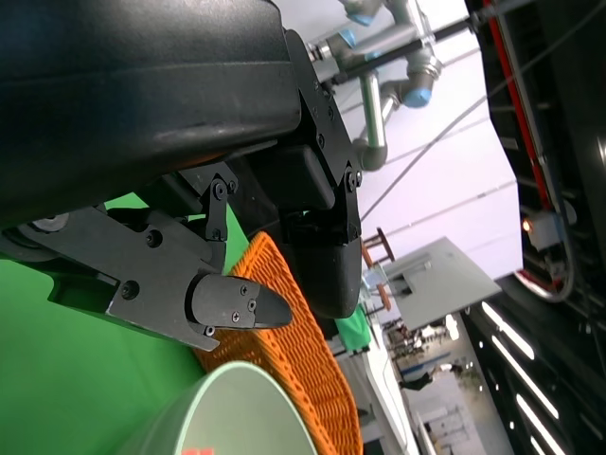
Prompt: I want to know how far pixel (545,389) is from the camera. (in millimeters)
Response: roughly 5117 mm

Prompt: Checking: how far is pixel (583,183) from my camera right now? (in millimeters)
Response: roughly 3561 mm

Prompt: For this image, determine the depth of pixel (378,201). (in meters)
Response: roughly 2.098 m

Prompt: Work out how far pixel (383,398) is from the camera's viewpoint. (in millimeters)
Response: roughly 1124 mm

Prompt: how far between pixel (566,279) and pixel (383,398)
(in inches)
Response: roughly 173.8 in

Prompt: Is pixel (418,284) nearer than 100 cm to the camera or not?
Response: no

